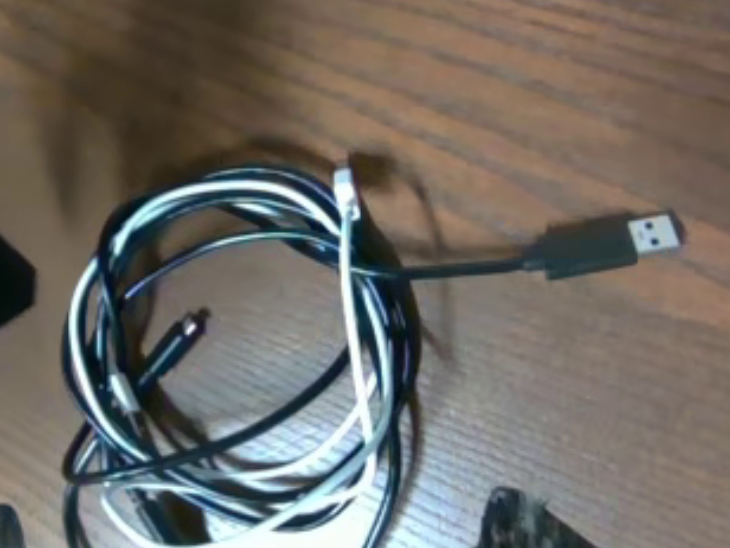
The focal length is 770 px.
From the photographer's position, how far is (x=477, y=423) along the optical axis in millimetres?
272

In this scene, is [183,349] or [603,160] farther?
[183,349]

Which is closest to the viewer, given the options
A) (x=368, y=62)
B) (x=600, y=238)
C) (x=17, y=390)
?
(x=600, y=238)

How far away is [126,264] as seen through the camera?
287mm

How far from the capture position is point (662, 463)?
0.848 ft

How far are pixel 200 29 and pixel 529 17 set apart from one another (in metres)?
0.12

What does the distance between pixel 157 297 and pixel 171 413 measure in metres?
0.05

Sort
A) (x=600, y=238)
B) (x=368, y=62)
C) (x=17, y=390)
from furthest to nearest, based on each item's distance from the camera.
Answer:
(x=17, y=390) → (x=368, y=62) → (x=600, y=238)

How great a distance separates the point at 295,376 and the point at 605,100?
0.462ft

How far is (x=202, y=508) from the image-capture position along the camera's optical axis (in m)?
0.28

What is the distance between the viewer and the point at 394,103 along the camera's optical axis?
283mm

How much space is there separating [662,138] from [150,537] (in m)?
0.23

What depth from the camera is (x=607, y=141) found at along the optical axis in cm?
26.6

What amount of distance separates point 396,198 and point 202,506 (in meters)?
0.14

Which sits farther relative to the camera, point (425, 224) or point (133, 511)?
point (133, 511)

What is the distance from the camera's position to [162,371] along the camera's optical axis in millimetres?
297

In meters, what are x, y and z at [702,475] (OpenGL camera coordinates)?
(0.103, -0.063, -0.256)

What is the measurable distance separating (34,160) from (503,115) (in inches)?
7.67

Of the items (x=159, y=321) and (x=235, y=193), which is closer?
(x=235, y=193)

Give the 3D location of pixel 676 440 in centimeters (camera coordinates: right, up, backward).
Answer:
(9.6, -5.2, -25.8)

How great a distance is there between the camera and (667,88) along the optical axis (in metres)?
0.26

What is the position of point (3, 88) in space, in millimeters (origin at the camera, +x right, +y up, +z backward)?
(-161, 83, -325)

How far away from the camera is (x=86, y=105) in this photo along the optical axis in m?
0.31
